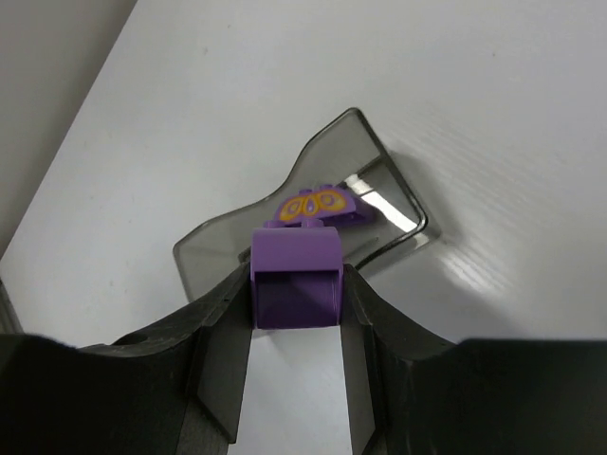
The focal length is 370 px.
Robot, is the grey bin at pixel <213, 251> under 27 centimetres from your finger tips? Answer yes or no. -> yes
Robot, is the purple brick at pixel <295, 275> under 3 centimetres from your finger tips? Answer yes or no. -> yes
